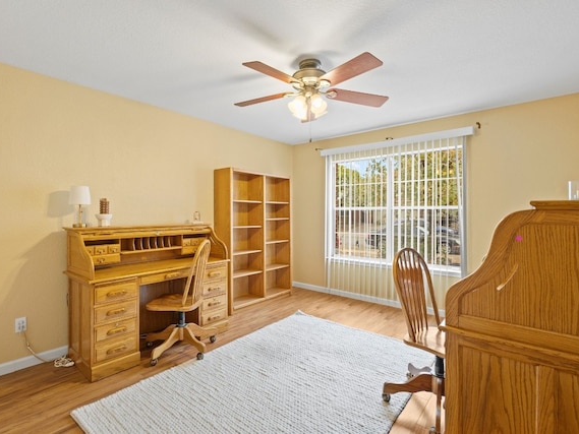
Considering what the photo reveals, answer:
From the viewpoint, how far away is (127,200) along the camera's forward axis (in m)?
3.16

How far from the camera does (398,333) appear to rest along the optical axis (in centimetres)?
334

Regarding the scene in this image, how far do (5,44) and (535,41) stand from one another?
12.6ft

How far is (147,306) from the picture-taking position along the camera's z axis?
2773 millimetres

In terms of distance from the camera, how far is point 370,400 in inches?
83.7

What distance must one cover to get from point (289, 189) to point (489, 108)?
2833mm

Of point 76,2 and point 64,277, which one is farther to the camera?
point 64,277

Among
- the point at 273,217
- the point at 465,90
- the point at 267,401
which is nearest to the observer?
the point at 267,401

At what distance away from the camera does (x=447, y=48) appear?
2.25m

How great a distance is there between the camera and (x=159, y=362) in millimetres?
2637

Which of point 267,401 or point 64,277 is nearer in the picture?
point 267,401

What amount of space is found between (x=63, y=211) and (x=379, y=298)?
13.3 ft

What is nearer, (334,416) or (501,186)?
(334,416)

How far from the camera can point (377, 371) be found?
2522mm

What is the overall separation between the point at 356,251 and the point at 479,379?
142 inches

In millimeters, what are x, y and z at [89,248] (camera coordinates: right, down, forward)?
(-1822, 286, 2601)

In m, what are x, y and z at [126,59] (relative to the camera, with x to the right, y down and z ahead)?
(-1.33, -1.28, 2.34)

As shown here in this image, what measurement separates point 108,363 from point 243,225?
2.56m

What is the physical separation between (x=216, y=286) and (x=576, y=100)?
430 centimetres

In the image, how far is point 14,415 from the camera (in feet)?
6.29

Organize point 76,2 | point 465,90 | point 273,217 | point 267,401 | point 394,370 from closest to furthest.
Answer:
point 76,2
point 267,401
point 394,370
point 465,90
point 273,217

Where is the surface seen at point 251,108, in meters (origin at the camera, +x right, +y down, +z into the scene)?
(-0.45, -1.29, 3.48)

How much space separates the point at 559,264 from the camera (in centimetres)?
100
